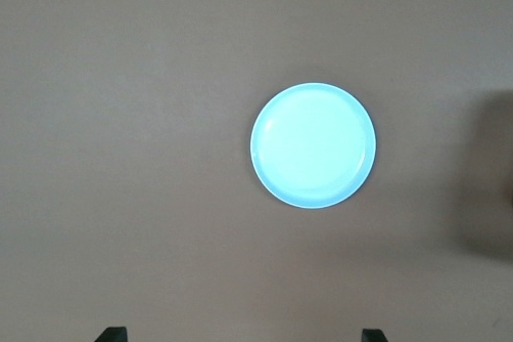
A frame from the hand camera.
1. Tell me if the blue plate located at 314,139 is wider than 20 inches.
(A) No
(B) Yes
A
